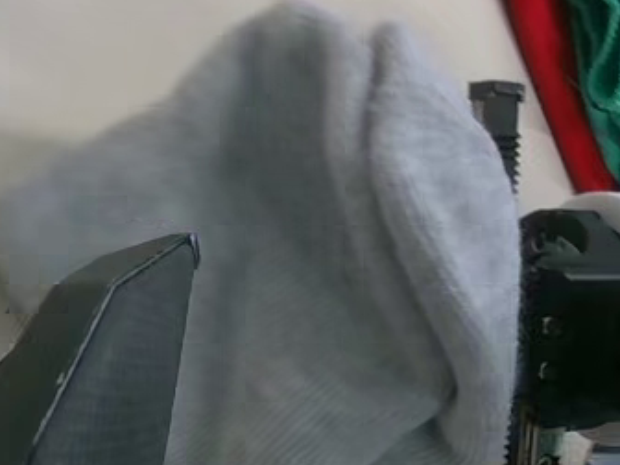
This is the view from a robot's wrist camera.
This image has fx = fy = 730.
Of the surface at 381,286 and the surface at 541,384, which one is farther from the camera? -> The surface at 541,384 is further away.
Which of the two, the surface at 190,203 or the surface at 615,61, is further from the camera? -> I think the surface at 615,61.
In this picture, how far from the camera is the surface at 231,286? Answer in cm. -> 13.6 centimeters from the camera.
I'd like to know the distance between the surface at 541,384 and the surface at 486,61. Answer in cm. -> 21.2 centimeters
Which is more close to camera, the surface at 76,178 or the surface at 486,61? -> The surface at 76,178 is nearer.
